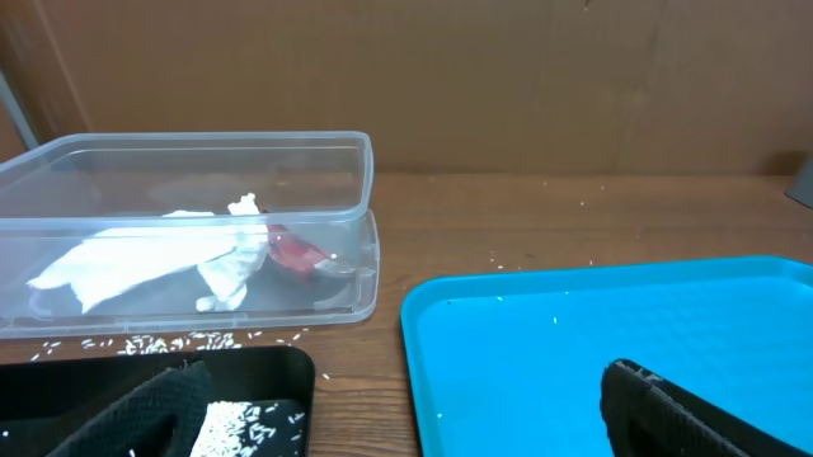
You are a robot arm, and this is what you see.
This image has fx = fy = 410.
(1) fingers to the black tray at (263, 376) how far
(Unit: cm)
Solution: 20.8 cm
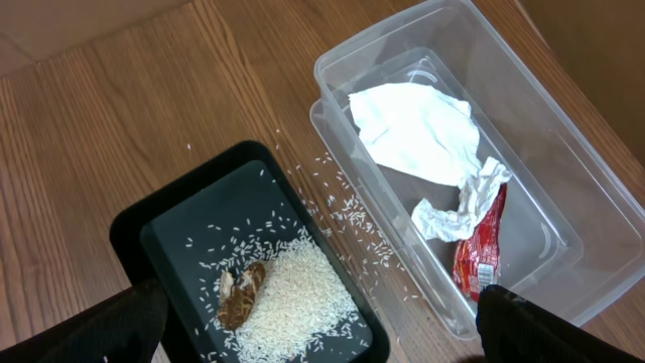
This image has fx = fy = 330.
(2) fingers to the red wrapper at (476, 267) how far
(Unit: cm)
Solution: 31.7 cm
